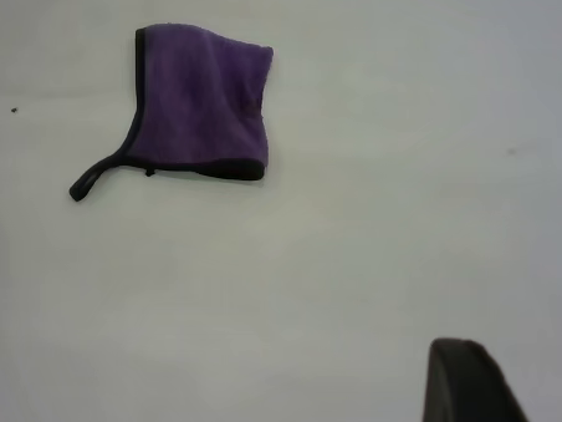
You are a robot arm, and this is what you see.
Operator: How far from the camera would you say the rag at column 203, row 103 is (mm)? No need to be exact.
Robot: 564
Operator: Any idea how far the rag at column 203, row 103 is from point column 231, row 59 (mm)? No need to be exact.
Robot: 48
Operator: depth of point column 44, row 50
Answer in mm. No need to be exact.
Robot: 589
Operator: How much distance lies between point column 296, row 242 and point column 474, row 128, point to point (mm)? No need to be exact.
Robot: 171
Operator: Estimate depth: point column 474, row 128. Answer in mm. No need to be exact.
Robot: 585
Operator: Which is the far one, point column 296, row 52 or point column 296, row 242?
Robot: point column 296, row 52
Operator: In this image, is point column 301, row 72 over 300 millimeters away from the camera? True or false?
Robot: True.
